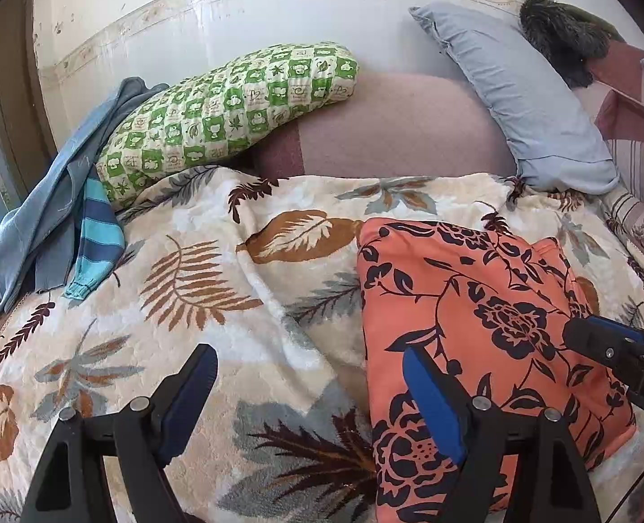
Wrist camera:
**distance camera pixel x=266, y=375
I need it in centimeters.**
~20.2 cm.

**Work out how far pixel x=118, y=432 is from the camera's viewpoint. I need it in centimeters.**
~4.9 cm.

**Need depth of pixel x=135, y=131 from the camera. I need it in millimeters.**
~378 mm.

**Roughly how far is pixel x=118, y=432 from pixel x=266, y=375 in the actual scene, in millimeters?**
~160 mm.

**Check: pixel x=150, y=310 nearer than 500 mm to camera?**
Yes.

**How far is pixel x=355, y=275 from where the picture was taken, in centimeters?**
~29.3 cm.

